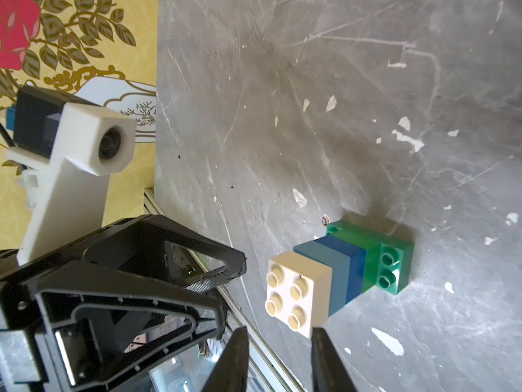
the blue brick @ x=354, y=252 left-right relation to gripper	Right.
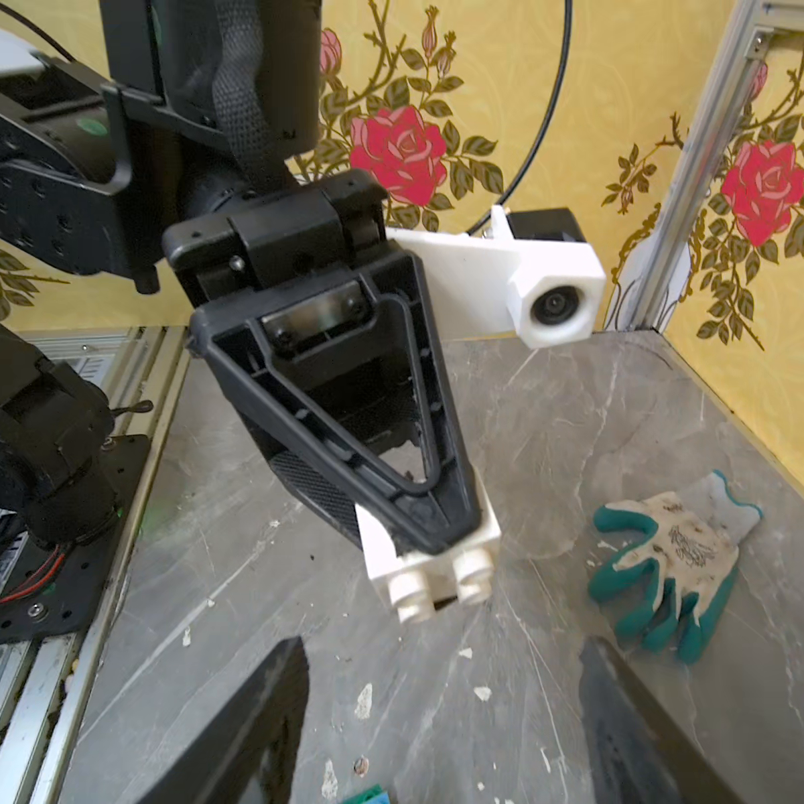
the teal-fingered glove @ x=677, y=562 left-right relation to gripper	Right.
